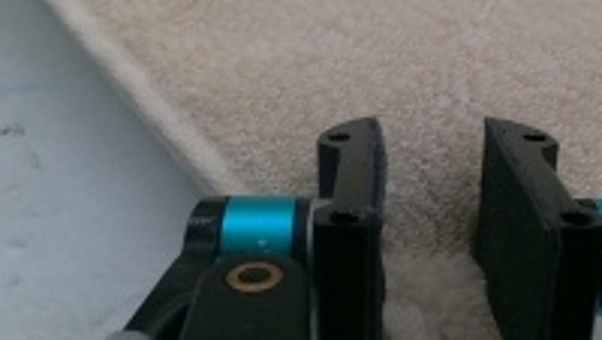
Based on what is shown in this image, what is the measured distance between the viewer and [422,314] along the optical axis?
89 millimetres

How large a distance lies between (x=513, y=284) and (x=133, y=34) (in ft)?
0.29

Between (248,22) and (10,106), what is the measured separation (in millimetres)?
59

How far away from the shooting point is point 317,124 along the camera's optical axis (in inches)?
4.05

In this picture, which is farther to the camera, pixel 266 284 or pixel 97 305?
pixel 97 305

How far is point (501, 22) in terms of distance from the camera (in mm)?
114

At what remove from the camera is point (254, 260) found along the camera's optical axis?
0.07 meters

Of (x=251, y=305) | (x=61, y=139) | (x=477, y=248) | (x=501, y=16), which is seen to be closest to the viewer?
(x=251, y=305)

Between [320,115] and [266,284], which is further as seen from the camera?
[320,115]

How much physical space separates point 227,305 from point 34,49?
11.6cm

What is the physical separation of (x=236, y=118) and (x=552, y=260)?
5.4 centimetres

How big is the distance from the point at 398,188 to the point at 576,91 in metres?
0.03

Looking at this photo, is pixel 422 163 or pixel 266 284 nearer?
pixel 266 284

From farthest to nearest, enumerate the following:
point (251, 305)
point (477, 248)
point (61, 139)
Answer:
1. point (61, 139)
2. point (477, 248)
3. point (251, 305)

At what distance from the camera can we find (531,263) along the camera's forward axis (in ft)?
0.24

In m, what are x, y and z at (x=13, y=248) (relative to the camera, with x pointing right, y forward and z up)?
(-0.055, 0.133, -0.015)

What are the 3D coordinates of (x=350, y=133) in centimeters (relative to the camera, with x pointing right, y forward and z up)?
(0.7, 9.0, 0.5)

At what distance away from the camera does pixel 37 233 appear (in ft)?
0.44

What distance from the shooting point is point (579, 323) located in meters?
0.07

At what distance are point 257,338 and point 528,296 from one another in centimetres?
3.3

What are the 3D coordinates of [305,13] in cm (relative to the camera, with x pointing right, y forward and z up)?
(0.1, 12.7, 3.1)

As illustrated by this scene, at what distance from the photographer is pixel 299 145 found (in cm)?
10.2

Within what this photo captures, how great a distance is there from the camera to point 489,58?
0.356 ft
